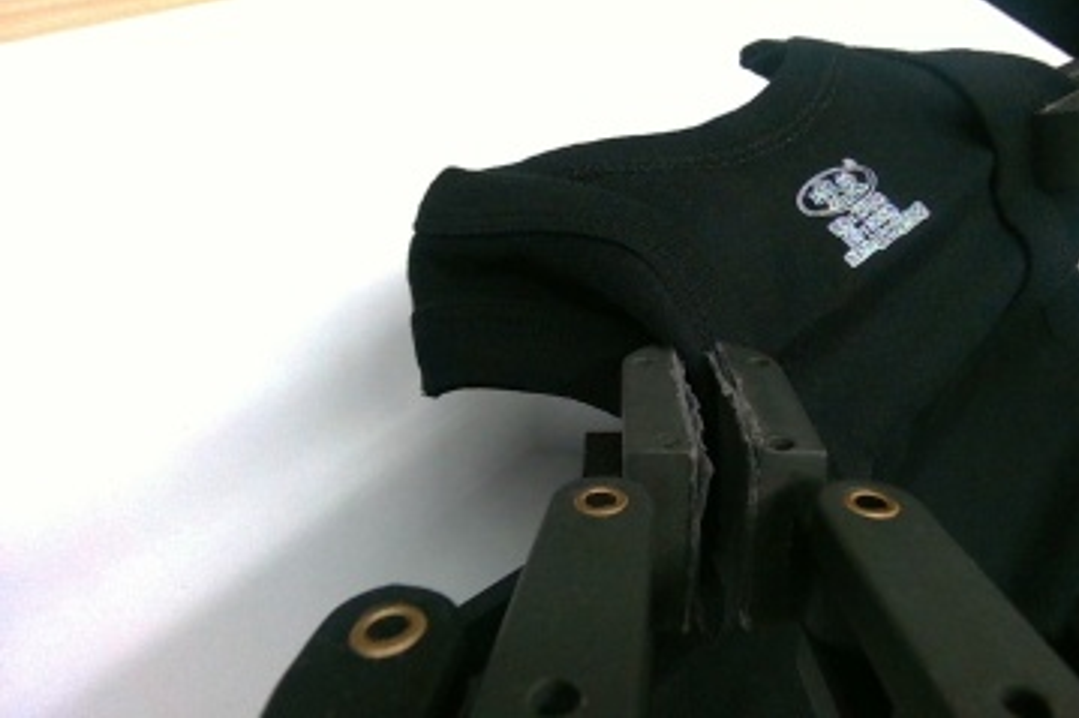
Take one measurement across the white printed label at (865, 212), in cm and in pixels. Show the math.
Real size ~ 2.2 cm
Edge pixels: (828, 170), (892, 242)
Size in the image = sqrt((892 - 828)**2 + (242 - 170)**2) = 96 px
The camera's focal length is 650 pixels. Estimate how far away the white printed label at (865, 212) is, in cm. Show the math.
Depth = focal length * real size / size in the image = 650 * 2.2 / 96 = 14.9 cm
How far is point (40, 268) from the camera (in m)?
0.18
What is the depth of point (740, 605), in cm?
8.3
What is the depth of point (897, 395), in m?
0.15
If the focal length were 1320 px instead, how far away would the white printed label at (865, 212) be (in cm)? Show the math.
Depth = focal length * real size / size in the image = 1320 * 2.2 / 96 = 30.3 cm
